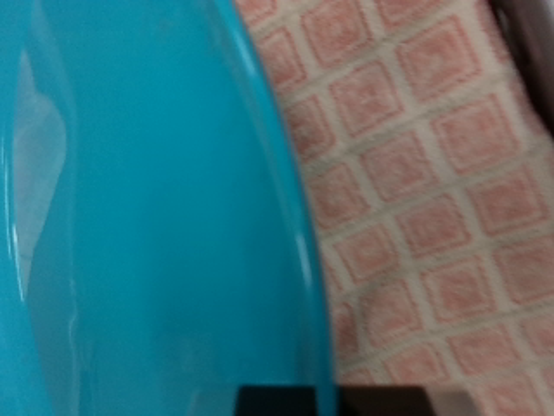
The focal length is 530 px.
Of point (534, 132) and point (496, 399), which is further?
point (496, 399)

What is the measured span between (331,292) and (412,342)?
0.030m

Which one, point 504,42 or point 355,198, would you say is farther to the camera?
point 355,198

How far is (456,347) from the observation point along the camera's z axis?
16.6 cm

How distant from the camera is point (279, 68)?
162 mm

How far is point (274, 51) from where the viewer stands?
0.530ft

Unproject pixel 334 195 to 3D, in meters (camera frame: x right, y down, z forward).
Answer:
(0.015, -0.004, 0.165)

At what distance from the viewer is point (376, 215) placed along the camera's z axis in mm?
164

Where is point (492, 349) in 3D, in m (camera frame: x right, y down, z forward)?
(0.063, 0.043, 0.163)

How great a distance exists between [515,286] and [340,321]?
2.16 inches

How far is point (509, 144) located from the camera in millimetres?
144

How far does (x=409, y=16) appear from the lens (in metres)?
0.144

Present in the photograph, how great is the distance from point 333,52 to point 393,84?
20 mm

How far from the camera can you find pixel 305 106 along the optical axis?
16.2cm

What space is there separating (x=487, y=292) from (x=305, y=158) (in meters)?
0.067

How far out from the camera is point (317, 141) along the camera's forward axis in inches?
6.41

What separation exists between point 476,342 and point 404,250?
36 millimetres

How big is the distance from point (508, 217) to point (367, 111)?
50mm

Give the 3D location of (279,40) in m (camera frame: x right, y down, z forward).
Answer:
(-0.002, -0.050, 0.160)

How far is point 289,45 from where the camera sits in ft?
0.524
